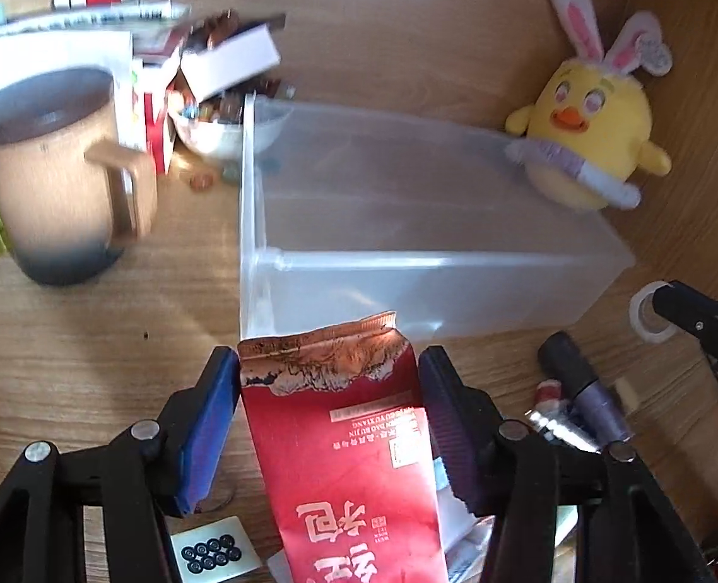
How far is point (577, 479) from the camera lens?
0.226 feet

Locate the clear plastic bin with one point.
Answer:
(412, 227)

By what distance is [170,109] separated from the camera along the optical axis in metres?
0.25

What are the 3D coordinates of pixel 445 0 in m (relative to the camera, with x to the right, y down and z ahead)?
(0.095, -0.290, 0.305)

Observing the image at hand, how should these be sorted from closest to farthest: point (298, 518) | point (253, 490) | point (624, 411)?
point (298, 518), point (253, 490), point (624, 411)

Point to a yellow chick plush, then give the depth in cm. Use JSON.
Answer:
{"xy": [590, 133], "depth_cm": 32.5}

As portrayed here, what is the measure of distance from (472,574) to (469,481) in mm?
100

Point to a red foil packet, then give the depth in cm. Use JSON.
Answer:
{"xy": [349, 480], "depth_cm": 10.8}

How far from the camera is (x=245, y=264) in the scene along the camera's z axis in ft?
0.46

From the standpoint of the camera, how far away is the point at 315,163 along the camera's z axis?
0.28m

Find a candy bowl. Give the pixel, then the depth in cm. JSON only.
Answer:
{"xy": [211, 133], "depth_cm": 25.2}

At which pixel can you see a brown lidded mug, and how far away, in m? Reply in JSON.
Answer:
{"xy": [58, 178], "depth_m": 0.133}

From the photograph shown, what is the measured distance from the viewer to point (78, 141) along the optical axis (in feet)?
0.43

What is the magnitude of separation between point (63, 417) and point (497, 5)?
0.51m

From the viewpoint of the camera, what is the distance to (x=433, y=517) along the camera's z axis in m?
0.11

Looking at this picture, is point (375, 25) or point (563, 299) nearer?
point (563, 299)

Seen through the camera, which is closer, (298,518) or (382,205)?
(298,518)

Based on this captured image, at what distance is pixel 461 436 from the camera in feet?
0.27

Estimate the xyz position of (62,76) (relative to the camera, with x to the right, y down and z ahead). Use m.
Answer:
(-0.161, -0.115, 0.140)

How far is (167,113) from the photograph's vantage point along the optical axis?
243mm

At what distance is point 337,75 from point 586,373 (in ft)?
1.11

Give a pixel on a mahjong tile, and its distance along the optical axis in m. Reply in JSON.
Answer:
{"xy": [214, 552], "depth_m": 0.115}

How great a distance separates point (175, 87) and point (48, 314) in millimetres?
195
